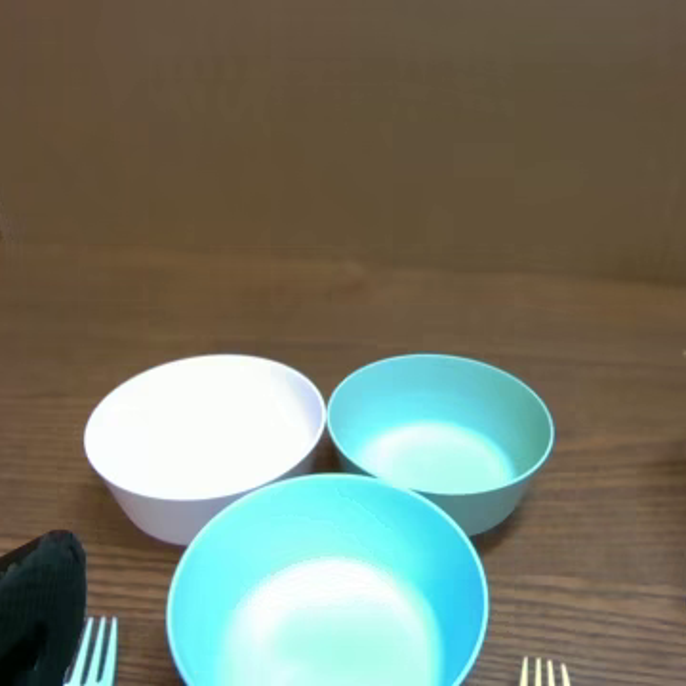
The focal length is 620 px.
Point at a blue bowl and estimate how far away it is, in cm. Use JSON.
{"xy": [330, 593], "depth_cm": 27.8}
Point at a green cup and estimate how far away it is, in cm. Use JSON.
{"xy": [441, 425], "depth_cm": 38.6}
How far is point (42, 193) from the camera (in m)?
0.61
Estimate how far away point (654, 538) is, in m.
0.33
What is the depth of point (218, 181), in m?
0.59
